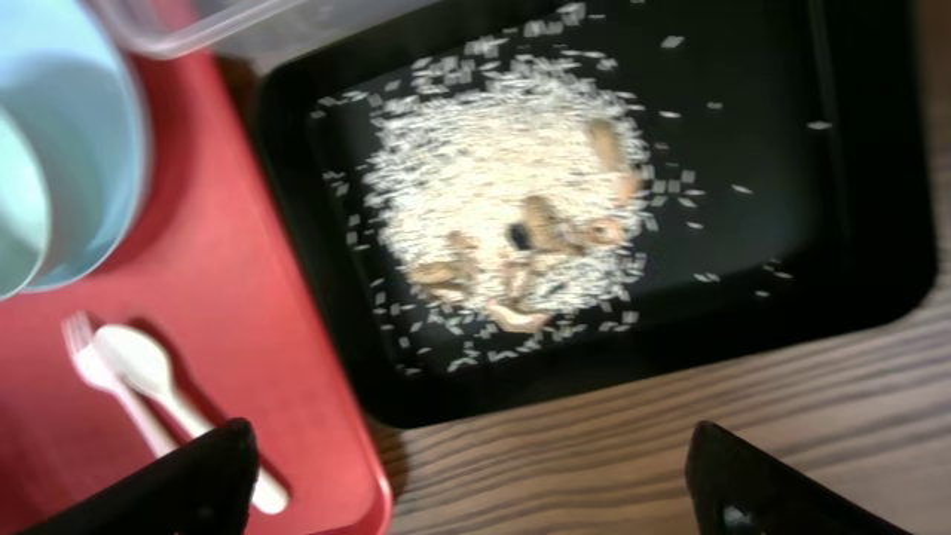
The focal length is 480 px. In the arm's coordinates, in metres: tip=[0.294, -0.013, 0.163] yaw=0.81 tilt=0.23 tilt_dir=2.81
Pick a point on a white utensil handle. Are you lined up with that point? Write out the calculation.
White utensil handle: pixel (269, 498)
Going straight down, the gripper lands at: (503, 264)
Error right in the picture ~ -0.148 m
Error up in the picture ~ -0.159 m
Picture right, in the arm's axes = (cos(yaw), sin(yaw)) = (cos(0.81), sin(0.81)) = (0.689, 0.724)
Picture up, in the arm's axes = (-sin(yaw), cos(yaw)) = (-0.724, 0.689)
Move = error right * picture right + error up * picture up = -0.148 * (0.689, 0.724) + (-0.159) * (-0.724, 0.689) = (0.013, -0.217) m
Goal = tip + move = (0.294, -0.013) + (0.013, -0.217) = (0.307, -0.230) m
Distance to move = sqrt(0.013**2 + (-0.217)**2) = 0.217 m
Lined up (within 0.02 m)? 0.217 >= 0.02, so no
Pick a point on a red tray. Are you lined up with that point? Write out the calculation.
Red tray: pixel (199, 280)
Going straight down, the gripper lands at: (503, 264)
Error right in the picture ~ -0.181 m
Error up in the picture ~ -0.016 m
Picture right, in the arm's axes = (cos(yaw), sin(yaw)) = (cos(0.81), sin(0.81)) = (0.689, 0.724)
Picture up, in the arm's axes = (-sin(yaw), cos(yaw)) = (-0.724, 0.689)
Move = error right * picture right + error up * picture up = -0.181 * (0.689, 0.724) + (-0.016) * (-0.724, 0.689) = (-0.113, -0.142) m
Goal = tip + move = (0.294, -0.013) + (-0.113, -0.142) = (0.181, -0.155) m
Distance to move = sqrt((-0.113)**2 + (-0.142)**2) = 0.181 m
Lined up (within 0.02 m)? 0.181 >= 0.02, so no
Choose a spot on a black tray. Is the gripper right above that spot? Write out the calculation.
Black tray: pixel (800, 64)
Going straight down, the gripper lands at: (503, 264)
Error right in the picture ~ 0.135 m
Error up in the picture ~ 0.098 m
Picture right, in the arm's axes = (cos(yaw), sin(yaw)) = (cos(0.81), sin(0.81)) = (0.689, 0.724)
Picture up, in the arm's axes = (-sin(yaw), cos(yaw)) = (-0.724, 0.689)
Move = error right * picture right + error up * picture up = 0.135 * (0.689, 0.724) + 0.098 * (-0.724, 0.689) = (0.022, 0.165) m
Goal = tip + move = (0.294, -0.013) + (0.022, 0.165) = (0.316, 0.152) m
Distance to move = sqrt(0.022**2 + 0.165**2) = 0.166 m
Lined up (within 0.02 m)? 0.166 >= 0.02, so no
